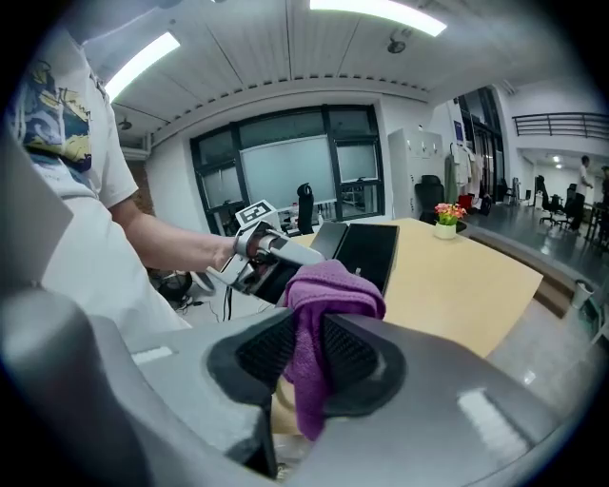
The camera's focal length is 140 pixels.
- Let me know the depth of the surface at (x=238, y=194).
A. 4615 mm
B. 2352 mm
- B.
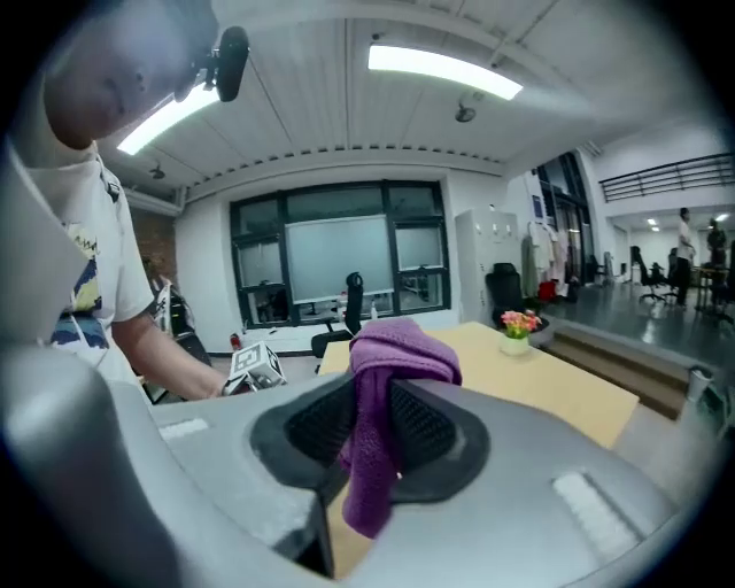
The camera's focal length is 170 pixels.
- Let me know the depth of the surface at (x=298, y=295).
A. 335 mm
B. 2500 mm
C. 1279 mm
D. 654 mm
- B.
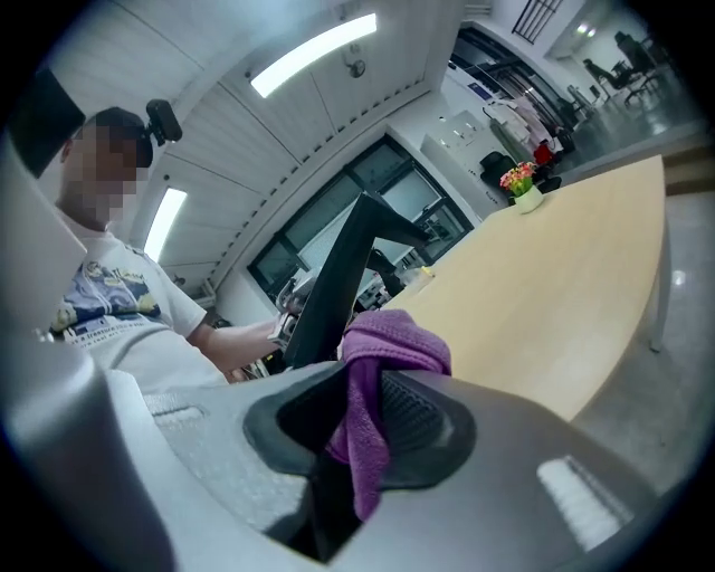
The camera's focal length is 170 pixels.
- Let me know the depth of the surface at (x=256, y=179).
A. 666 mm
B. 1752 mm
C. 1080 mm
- B.
